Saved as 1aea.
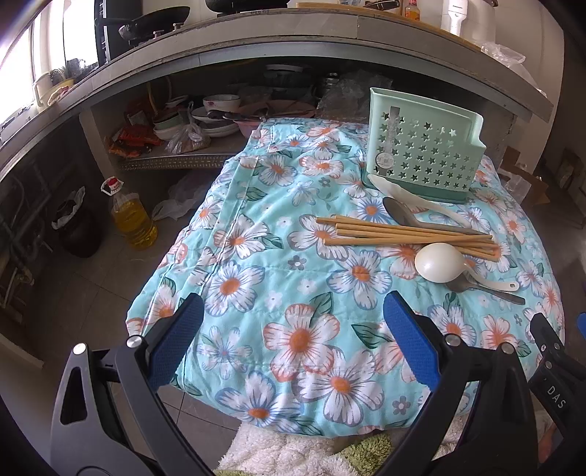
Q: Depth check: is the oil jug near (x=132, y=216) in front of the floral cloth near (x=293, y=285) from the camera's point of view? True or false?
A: False.
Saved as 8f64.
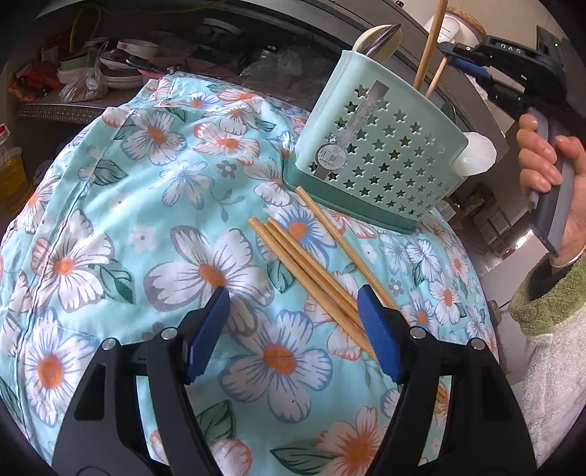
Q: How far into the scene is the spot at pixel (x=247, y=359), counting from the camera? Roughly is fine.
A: 10 centimeters.
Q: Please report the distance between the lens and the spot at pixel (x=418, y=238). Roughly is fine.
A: 26 centimeters.
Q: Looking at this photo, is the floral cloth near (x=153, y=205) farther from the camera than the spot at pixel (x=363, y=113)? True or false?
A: False.
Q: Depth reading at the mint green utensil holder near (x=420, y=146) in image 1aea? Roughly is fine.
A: 24 centimeters.
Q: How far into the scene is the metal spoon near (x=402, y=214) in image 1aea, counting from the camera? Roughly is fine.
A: 26 centimeters.
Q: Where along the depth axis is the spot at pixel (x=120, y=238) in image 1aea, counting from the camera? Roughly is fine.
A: 90 centimeters.
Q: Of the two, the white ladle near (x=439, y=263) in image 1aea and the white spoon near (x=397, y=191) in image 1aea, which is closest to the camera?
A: The white ladle.
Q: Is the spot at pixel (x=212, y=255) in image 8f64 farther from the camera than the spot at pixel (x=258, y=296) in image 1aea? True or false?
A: False.
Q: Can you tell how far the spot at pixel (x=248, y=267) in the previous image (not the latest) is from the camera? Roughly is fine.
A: 23 centimeters.
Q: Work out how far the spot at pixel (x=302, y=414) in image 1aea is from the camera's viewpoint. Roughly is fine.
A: 14 centimeters.
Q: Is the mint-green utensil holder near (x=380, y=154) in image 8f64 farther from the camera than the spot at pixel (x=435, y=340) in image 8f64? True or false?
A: True.
